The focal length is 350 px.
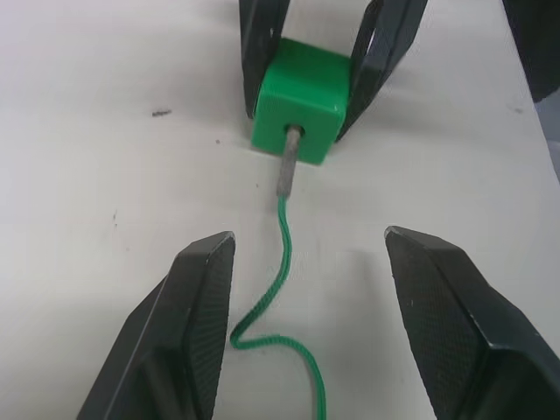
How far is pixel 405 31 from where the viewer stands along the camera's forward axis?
103mm

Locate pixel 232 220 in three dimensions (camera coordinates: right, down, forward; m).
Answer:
(-0.016, 0.004, 0.113)

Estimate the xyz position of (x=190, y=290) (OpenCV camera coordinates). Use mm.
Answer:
(-17, 16, 67)

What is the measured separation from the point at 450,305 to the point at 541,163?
0.118 meters

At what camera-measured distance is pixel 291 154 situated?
0.116 metres

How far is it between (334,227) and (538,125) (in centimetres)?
11.5

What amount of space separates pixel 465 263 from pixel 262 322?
5.7cm

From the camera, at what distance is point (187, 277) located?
70 millimetres

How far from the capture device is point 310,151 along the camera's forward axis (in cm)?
12.3

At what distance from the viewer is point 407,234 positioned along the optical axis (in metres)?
0.088

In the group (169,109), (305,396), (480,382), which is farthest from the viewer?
(169,109)

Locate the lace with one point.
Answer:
(285, 261)

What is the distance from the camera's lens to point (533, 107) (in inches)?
6.31

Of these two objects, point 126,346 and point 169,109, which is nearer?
point 126,346

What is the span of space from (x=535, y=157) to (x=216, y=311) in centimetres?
14.9

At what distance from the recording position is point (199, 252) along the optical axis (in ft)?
0.252

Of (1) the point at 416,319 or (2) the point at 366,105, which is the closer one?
(1) the point at 416,319

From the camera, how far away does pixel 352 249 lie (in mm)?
113
